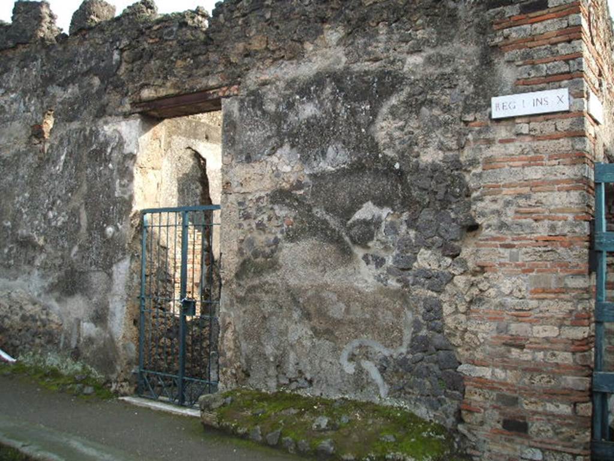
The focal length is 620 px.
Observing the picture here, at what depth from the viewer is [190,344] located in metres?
7.02

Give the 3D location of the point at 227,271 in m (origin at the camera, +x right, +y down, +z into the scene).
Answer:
(-0.68, 0.35, 5.35)

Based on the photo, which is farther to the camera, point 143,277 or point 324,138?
point 143,277

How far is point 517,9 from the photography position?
4.15 meters

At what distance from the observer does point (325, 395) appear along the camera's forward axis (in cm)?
477

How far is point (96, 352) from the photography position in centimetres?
616

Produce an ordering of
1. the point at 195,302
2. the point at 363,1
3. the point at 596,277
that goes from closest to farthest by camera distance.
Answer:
the point at 596,277 → the point at 363,1 → the point at 195,302

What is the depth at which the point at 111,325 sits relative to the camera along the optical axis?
239 inches

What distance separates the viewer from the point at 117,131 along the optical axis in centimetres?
619

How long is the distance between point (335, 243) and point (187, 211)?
65.9 inches

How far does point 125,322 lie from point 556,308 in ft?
12.9

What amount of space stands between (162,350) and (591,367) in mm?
4180

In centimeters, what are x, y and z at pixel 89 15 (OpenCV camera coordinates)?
(-228, -224, 652)

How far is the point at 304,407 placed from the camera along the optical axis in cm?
465

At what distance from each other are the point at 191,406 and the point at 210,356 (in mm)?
653

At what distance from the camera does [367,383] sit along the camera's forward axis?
15.0 ft

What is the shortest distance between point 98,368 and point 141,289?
91 cm

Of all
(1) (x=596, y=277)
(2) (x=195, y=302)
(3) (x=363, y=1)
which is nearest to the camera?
(1) (x=596, y=277)

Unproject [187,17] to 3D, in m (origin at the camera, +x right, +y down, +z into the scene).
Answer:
(-1.10, -1.96, 5.73)

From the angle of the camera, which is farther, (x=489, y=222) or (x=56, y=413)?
(x=56, y=413)

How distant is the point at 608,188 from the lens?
4.73 m

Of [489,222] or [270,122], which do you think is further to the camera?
[270,122]

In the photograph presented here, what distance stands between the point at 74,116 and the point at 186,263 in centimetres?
215
